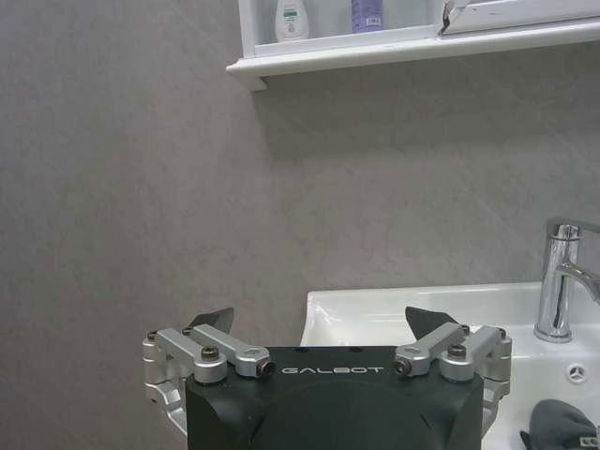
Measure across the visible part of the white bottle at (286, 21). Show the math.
Real span ≈ 4.7 cm
Endpoints: (275, 21), (307, 21)
Apparent span = 307 − 275 = 32 px
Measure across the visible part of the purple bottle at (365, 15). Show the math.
Real span ≈ 4.2 cm
Endpoints: (353, 16), (382, 15)
Apparent span = √((382 − 353)² + (16 − 15)²) = 29 px
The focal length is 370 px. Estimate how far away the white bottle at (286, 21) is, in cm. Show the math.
Depth = focal length × real span / apparent span = 370 × 4.7 / 32 = 54.3 cm
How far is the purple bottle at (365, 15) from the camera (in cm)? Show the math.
Depth = focal length × real span / apparent span = 370 × 4.2 / 29 = 53.6 cm
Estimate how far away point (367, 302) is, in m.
0.653
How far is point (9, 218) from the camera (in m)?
0.744
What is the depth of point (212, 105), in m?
0.658
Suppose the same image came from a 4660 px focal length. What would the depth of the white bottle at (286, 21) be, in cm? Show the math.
Depth = focal length × real span / apparent span = 4660 × 4.7 / 32 = 684.4 cm
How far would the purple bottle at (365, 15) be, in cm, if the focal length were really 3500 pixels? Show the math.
Depth = focal length × real span / apparent span = 3500 × 4.2 / 29 = 506.9 cm
